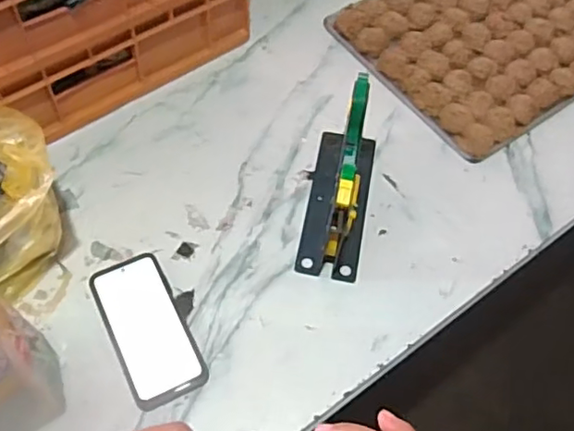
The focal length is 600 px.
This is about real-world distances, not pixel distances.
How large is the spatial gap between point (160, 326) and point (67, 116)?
320mm

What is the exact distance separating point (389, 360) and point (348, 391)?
5.9 cm

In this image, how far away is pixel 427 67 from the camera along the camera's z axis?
902 mm

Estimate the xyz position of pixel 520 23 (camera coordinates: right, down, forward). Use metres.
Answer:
(0.364, -0.299, 0.952)

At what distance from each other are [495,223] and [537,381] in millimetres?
922

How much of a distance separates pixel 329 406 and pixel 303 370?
0.153 ft

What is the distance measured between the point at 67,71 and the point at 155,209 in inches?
7.92

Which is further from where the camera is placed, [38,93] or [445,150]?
[445,150]

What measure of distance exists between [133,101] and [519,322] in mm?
1144

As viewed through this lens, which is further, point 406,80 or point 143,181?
point 406,80

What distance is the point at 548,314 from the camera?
60.41 inches

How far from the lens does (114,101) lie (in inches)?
32.76

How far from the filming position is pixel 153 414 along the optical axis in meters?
0.611

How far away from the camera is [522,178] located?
805mm

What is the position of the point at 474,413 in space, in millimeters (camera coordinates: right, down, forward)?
(472, 498, 1513)

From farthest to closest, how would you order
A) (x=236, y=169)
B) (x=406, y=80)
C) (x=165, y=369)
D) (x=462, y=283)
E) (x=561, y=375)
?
1. (x=561, y=375)
2. (x=406, y=80)
3. (x=236, y=169)
4. (x=462, y=283)
5. (x=165, y=369)

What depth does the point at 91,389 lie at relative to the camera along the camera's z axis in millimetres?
617

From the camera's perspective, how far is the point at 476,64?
908 millimetres

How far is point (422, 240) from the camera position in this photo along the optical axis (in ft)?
2.454

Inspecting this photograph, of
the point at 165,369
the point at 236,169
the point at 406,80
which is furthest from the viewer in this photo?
the point at 406,80

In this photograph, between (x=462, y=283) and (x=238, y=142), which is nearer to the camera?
(x=462, y=283)

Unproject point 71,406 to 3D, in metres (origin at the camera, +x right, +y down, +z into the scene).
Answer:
(-0.219, 0.194, 0.606)

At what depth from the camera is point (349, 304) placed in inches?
27.46
